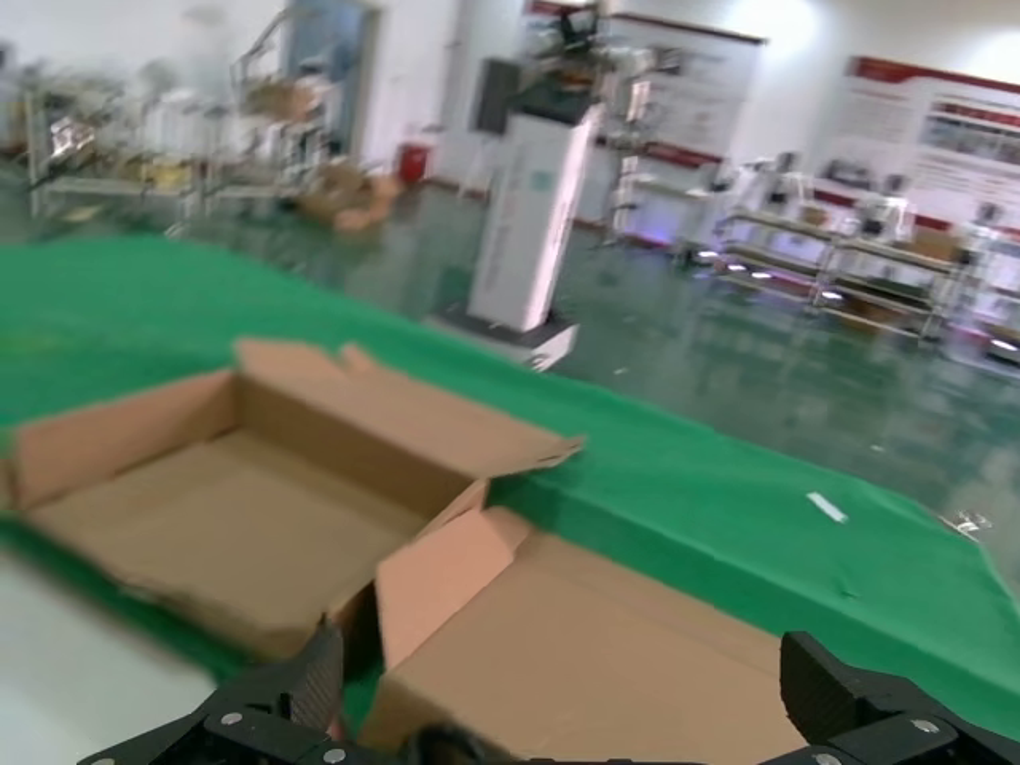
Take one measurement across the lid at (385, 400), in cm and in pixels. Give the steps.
Actual size ≈ 30.3 cm
Endpoints: (241, 342), (546, 466)
Size in the image = √((546 − 241)² + (466 − 342)²) = 329 px
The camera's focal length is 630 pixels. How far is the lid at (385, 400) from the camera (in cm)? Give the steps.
Depth = focal length × actual size / size in the image = 630 × 30.3 / 329 = 58.0 cm
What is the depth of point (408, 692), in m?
0.293
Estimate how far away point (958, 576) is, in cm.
57.3
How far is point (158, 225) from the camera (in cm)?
368.3
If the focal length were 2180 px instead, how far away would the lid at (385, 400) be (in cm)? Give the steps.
Depth = focal length × actual size / size in the image = 2180 × 30.3 / 329 = 200.8 cm
